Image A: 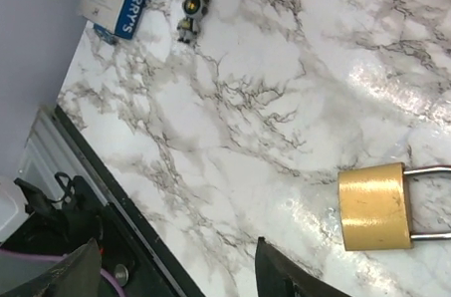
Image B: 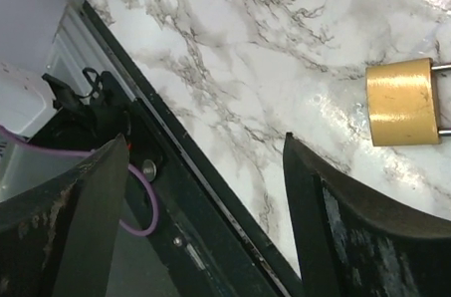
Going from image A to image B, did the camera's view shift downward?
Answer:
yes
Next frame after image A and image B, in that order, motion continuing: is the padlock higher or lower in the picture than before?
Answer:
higher
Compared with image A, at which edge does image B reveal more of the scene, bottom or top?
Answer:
bottom
